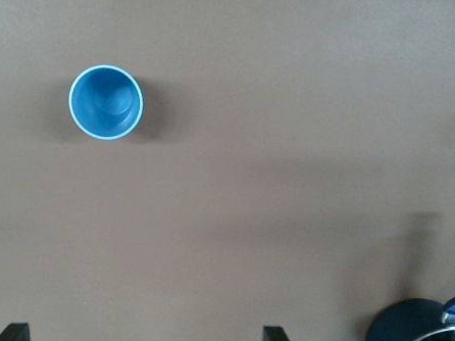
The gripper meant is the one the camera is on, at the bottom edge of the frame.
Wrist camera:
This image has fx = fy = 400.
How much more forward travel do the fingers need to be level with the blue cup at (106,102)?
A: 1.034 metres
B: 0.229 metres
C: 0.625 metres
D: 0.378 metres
D
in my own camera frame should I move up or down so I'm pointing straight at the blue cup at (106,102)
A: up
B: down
A
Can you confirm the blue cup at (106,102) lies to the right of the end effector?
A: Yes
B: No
B
